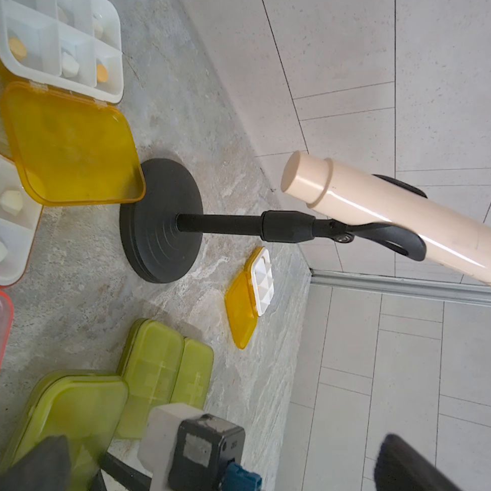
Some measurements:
> If I tell the robot to shift its gripper rightward in the camera frame, will that help it reach the green lid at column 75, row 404? Answer in JSON.
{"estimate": "no"}
> When laying out callouts, which side of the green lid, right or left, is nearer the gripper? Answer in JSON.
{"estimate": "right"}
